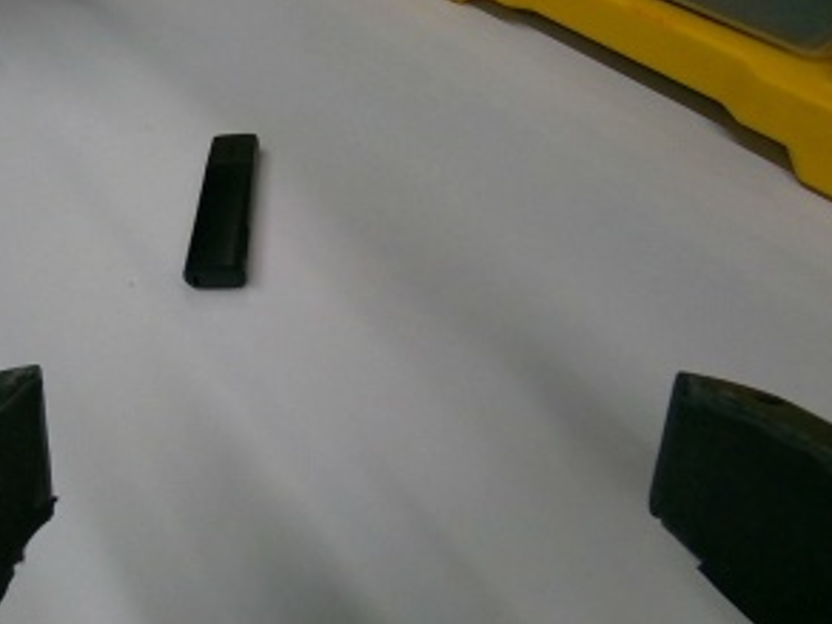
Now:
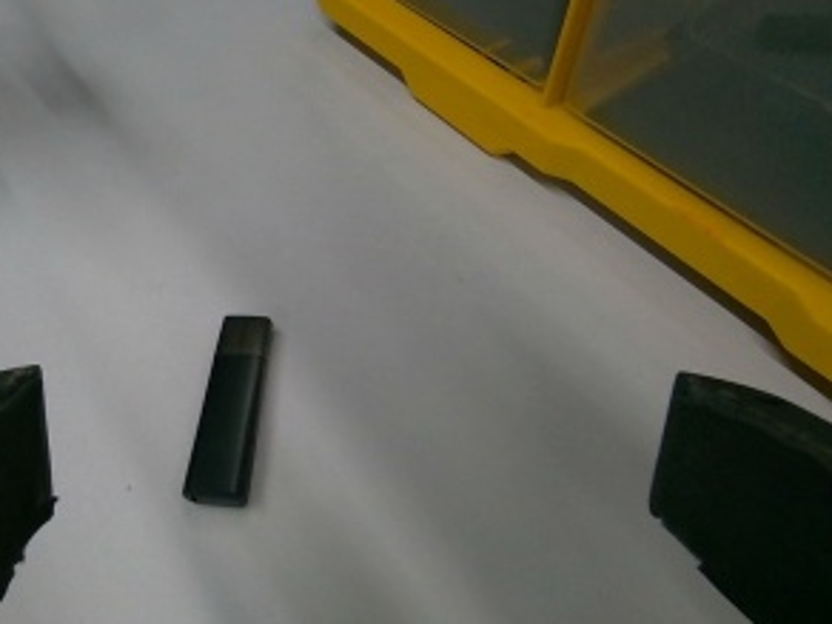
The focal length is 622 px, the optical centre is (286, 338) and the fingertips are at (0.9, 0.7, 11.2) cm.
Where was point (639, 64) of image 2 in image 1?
out of view
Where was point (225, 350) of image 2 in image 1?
[216, 161]
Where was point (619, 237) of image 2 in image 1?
[581, 58]
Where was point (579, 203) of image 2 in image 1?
[542, 34]
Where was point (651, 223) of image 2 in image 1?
[606, 29]
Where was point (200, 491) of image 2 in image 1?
[200, 266]
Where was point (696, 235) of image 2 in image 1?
[650, 27]
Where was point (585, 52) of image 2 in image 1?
out of view
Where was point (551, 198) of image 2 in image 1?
[515, 32]
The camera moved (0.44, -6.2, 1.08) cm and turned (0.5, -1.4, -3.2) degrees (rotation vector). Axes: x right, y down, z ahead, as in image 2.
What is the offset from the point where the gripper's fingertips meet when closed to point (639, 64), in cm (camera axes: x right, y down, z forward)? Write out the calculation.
Same point in image 1: out of view, so can't triangulate
Depth ~ 19.0 cm
Right of the camera ~ 10.9 cm
Down from the camera ~ -8.5 cm
From the fingertips = (right, down, depth) - fingertips = (10.9, -8.5, 19.0) - (0.9, 0.7, 11.2) = (10.0, -9.2, 7.8) cm
Is that point where the fingertips would close? no
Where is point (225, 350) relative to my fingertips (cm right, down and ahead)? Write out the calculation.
Same point in image 1: (216, 161)
Lens distortion: small
With the camera's turn undone = (216, 161) rotated by (-0.5, 1.4, 3.2) degrees = (241, 164)
Parallax in y = 164 - 350 = -186 px
Pixels from centre = 164 - 338 = -174 px
Depth = (focal length * move down - pixels from centre * move ahead) / parallax = (622 * (-6.2) - (-174) * 1.08) / (-186) = (-3856.4 - (-187.92)) / (-186) = -3668.48 / (-186) = 19.7 cm
Right of the camera = (x - centre x) * depth / focal length = (225 - 286) * 19.7 / 622 = -1.9 cm
Down from the camera = (y - centre y) * depth / focal length = (350 - 338) * 19.7 / 622 = 0.4 cm
From the fingertips = (right, down, depth) - fingertips = (-1.9, 0.4, 19.7) - (0.9, 0.7, 11.2) = (-2.8, -0.3, 8.5) cm
Is that point where the fingertips would close? no
